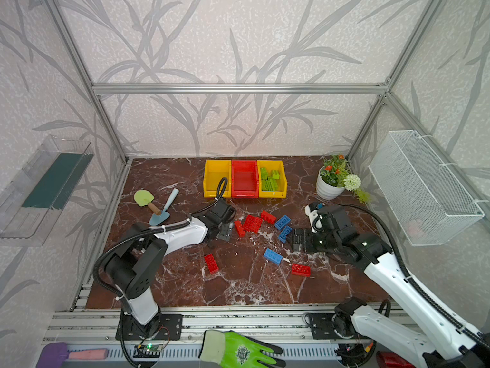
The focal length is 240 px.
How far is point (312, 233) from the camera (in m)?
0.691
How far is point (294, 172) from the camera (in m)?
1.177
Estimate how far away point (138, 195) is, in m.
1.084
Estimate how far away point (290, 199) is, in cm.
107.1
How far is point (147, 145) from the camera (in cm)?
121.4
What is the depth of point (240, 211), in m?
1.030
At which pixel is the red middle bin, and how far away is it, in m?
(245, 174), 1.194 m
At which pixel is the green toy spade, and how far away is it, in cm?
(142, 197), 107.4 cm
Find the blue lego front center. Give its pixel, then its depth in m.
(273, 256), 0.886 m
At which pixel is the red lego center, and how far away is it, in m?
(252, 223), 0.968 m
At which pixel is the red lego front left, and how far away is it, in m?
(210, 260), 0.873 m
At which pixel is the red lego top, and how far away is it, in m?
(266, 216), 0.986 m
